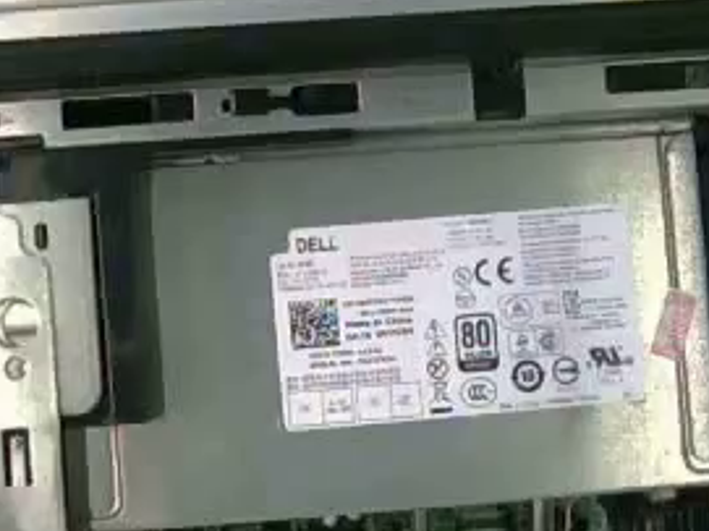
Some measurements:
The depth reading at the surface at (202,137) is 21 centimeters.
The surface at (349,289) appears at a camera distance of 22 centimeters.
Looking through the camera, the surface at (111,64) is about 21 centimeters away.
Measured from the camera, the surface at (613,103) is 22 centimeters away.
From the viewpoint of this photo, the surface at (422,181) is 22 centimeters away.
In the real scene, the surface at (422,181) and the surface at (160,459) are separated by 8 centimeters, point to point.
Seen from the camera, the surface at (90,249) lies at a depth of 20 centimeters.
